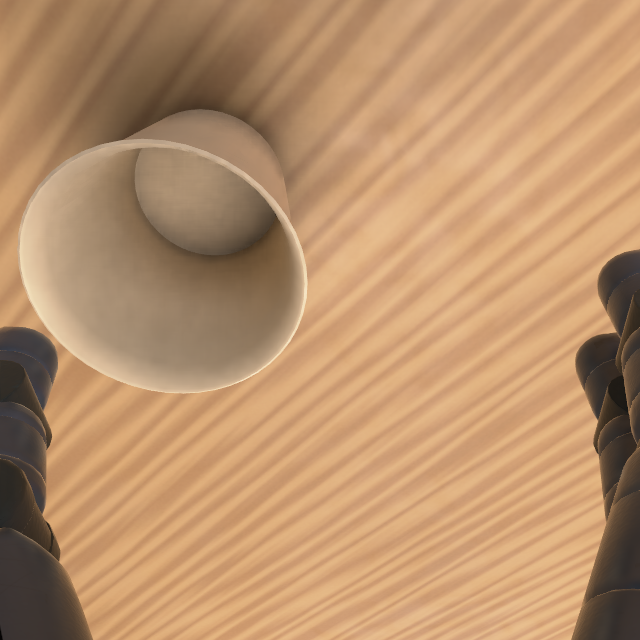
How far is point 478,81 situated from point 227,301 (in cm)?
13.3

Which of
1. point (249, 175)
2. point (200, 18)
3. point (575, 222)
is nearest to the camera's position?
point (249, 175)

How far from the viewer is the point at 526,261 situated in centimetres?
26.7

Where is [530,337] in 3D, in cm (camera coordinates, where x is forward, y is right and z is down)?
(29.0, 10.9, 0.9)

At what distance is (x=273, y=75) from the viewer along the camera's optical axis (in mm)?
221

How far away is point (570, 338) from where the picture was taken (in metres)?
0.291

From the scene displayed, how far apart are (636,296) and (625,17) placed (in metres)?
0.174

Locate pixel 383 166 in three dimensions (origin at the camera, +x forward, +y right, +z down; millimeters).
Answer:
(241, 27, -66)

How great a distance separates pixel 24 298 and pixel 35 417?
7.92 inches

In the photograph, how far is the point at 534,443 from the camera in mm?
330

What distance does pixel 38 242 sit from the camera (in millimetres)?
169

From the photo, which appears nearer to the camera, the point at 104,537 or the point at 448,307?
the point at 448,307

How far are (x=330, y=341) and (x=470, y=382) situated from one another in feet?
0.266

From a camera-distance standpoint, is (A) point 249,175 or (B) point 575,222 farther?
(B) point 575,222

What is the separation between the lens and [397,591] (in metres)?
0.407

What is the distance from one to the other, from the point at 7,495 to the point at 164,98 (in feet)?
0.619

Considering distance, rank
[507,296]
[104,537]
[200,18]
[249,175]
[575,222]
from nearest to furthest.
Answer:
[249,175], [200,18], [575,222], [507,296], [104,537]

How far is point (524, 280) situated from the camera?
27.2 centimetres

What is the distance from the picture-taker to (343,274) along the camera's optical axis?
0.882 ft

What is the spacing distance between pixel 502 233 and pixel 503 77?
6.8 centimetres

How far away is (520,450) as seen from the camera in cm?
33.3

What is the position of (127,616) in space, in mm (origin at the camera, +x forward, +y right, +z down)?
(418, -143, 221)
